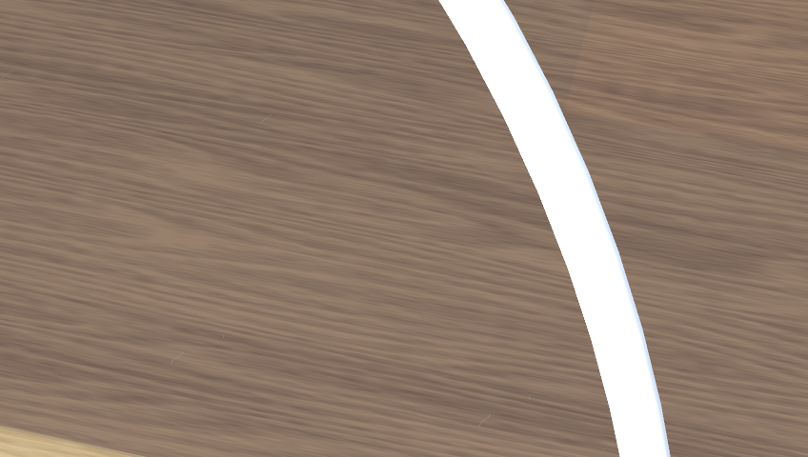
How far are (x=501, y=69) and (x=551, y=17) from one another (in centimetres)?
161.4

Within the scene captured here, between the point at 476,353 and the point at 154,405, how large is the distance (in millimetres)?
371

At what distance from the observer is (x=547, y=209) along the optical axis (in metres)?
0.23

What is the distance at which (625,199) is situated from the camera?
162.8cm

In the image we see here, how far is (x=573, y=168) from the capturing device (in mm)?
225

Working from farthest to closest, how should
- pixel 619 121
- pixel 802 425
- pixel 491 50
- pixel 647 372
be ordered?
pixel 619 121, pixel 802 425, pixel 647 372, pixel 491 50

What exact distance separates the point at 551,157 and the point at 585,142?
1474 millimetres

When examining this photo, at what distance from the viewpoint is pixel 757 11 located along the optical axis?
5.918 feet

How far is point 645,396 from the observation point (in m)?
0.24

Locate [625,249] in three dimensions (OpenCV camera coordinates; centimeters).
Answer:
(26.9, 2.6, 158.6)

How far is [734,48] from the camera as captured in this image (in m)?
1.77

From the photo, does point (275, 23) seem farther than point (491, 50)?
Yes

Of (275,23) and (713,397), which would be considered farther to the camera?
(275,23)

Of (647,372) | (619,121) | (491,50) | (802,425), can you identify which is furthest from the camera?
(619,121)

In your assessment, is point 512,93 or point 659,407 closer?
point 512,93

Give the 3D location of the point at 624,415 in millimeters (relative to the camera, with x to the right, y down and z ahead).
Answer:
(41, 35, 245)

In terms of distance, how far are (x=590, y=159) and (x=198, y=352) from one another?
54.9 centimetres

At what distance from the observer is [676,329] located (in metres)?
1.52

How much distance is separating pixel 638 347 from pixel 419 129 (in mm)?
1465

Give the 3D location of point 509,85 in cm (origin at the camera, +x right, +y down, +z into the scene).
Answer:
(1.8, -2.4, 22.2)

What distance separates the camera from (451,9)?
0.733ft

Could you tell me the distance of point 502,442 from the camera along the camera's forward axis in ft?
4.74

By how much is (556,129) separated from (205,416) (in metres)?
1.29
